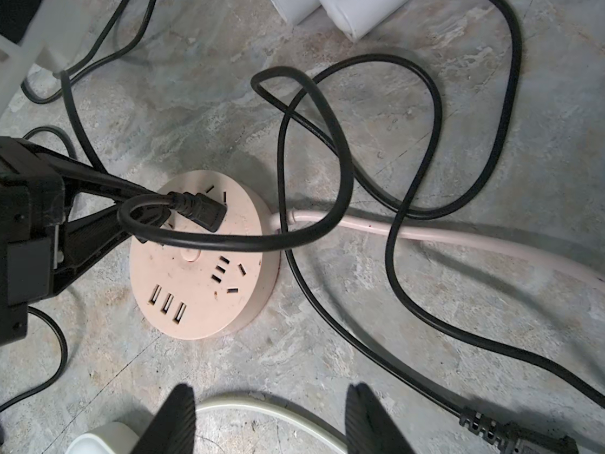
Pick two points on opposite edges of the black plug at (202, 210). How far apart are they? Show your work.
True span: about 3.8 cm
Endpoints: (169, 193), (222, 220)
Span in pixels = sqrt((222 - 169)^2 + (220 - 193)^2) = 59 px
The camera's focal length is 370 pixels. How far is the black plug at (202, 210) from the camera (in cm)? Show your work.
Distance from the camera = focal length * true span / span in pixels = 370 * 3.8 / 59 = 23.8 cm
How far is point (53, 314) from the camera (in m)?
0.326
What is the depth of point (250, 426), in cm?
23.7
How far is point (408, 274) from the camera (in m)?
0.221
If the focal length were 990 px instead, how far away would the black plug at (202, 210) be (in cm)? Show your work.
Distance from the camera = focal length * true span / span in pixels = 990 * 3.8 / 59 = 63.8 cm
